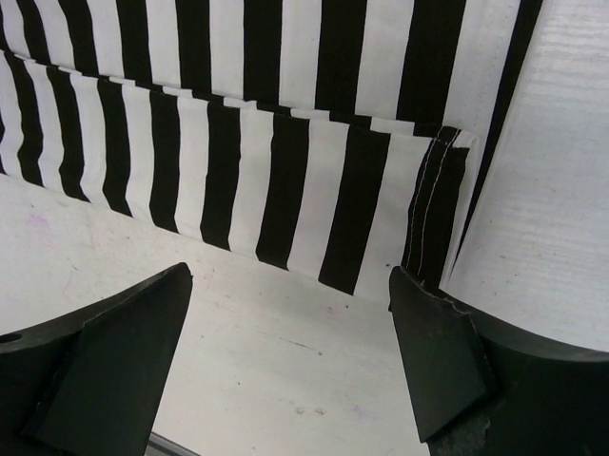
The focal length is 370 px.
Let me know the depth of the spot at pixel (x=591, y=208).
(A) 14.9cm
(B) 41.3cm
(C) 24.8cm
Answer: A
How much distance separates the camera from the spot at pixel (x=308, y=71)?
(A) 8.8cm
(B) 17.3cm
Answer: B
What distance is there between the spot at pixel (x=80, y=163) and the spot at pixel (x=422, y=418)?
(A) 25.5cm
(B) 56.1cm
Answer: A
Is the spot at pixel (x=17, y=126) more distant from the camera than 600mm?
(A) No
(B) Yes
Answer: A
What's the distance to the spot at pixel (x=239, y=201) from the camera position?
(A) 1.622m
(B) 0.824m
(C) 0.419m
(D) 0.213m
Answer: D
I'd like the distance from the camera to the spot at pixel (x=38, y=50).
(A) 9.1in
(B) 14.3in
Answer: A
